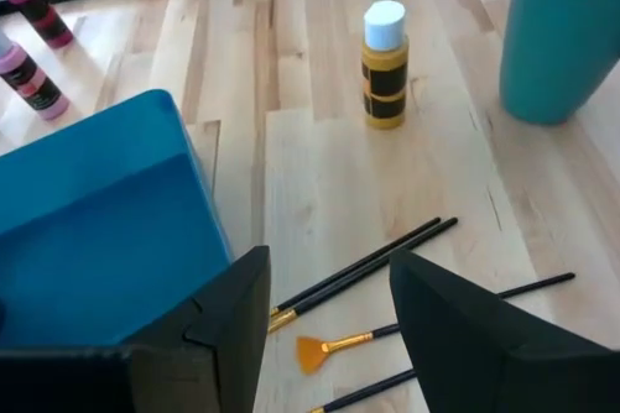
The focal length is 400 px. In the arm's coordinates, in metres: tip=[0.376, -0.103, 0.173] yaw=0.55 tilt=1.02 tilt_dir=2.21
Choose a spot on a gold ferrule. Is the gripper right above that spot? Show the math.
Gold ferrule: pixel (286, 315)
Spot straight below the gripper: (351, 392)
Error right in the picture ~ -0.038 m
Error up in the picture ~ 0.047 m
Picture right, in the arm's axes = (cos(yaw), sin(yaw)) = (cos(0.55), sin(0.55)) = (0.853, 0.523)
Picture up, in the arm's axes = (-sin(yaw), cos(yaw)) = (-0.523, 0.853)
Move = error right * picture right + error up * picture up = -0.038 * (0.853, 0.523) + 0.047 * (-0.523, 0.853) = (-0.057, 0.020) m
Goal = tip + move = (0.376, -0.103) + (-0.057, 0.020) = (0.319, -0.083) m
Length of the move = sqrt((-0.057)**2 + 0.020**2) = 0.060 m
Lined up (within 0.02 m)? 0.060 >= 0.02, so no
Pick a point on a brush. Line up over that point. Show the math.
Brush: pixel (313, 350)
Spot straight below the gripper: (351, 392)
Error right in the picture ~ -0.021 m
Error up in the picture ~ 0.025 m
Picture right, in the arm's axes = (cos(yaw), sin(yaw)) = (cos(0.55), sin(0.55)) = (0.853, 0.523)
Picture up, in the arm's axes = (-sin(yaw), cos(yaw)) = (-0.523, 0.853)
Move = error right * picture right + error up * picture up = -0.021 * (0.853, 0.523) + 0.025 * (-0.523, 0.853) = (-0.031, 0.010) m
Goal = tip + move = (0.376, -0.103) + (-0.031, 0.010) = (0.345, -0.093) m
Length of the move = sqrt((-0.031)**2 + 0.010**2) = 0.033 m
Lined up already (within 0.02 m)? 0.033 >= 0.02, so no
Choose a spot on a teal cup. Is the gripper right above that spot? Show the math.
Teal cup: pixel (576, 21)
Spot straight below the gripper: (351, 392)
Error right in the picture ~ 0.150 m
Error up in the picture ~ 0.170 m
Picture right, in the arm's axes = (cos(yaw), sin(yaw)) = (cos(0.55), sin(0.55)) = (0.853, 0.523)
Picture up, in the arm's axes = (-sin(yaw), cos(yaw)) = (-0.523, 0.853)
Move = error right * picture right + error up * picture up = 0.150 * (0.853, 0.523) + 0.170 * (-0.523, 0.853) = (0.039, 0.223) m
Goal = tip + move = (0.376, -0.103) + (0.039, 0.223) = (0.415, 0.120) m
Length of the move = sqrt(0.039**2 + 0.223**2) = 0.226 m
Lined up (within 0.02 m)? 0.226 >= 0.02, so no
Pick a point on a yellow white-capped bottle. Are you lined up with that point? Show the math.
Yellow white-capped bottle: pixel (385, 43)
Spot straight below the gripper: (351, 392)
Error right in the picture ~ 0.043 m
Error up in the picture ~ 0.193 m
Picture right, in the arm's axes = (cos(yaw), sin(yaw)) = (cos(0.55), sin(0.55)) = (0.853, 0.523)
Picture up, in the arm's axes = (-sin(yaw), cos(yaw)) = (-0.523, 0.853)
Move = error right * picture right + error up * picture up = 0.043 * (0.853, 0.523) + 0.193 * (-0.523, 0.853) = (-0.064, 0.187) m
Goal = tip + move = (0.376, -0.103) + (-0.064, 0.187) = (0.312, 0.084) m
Length of the move = sqrt((-0.064)**2 + 0.187**2) = 0.198 m
Lined up (within 0.02 m)? 0.198 >= 0.02, so no
